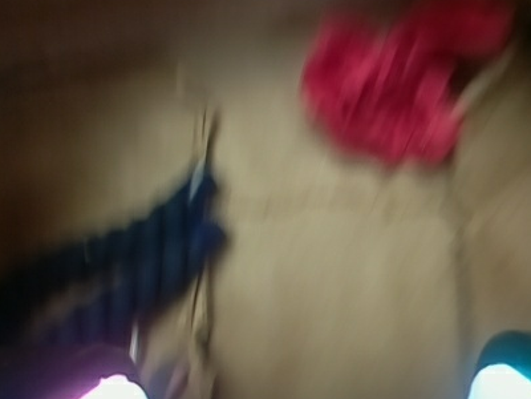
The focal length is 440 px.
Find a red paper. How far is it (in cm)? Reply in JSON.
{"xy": [401, 87], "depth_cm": 15.7}
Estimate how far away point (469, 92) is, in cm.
16.6
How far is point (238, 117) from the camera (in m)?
0.182
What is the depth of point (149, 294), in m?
0.152
